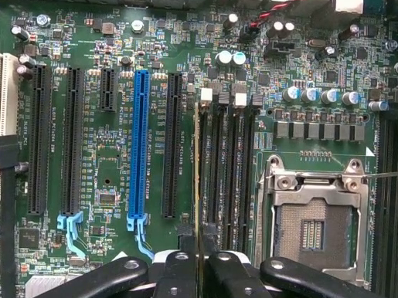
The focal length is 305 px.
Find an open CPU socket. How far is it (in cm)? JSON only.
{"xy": [314, 229], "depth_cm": 20.0}
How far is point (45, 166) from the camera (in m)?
0.187
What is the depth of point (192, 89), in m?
0.195
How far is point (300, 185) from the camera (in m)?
0.199
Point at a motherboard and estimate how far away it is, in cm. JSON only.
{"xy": [89, 55], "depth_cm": 19.2}
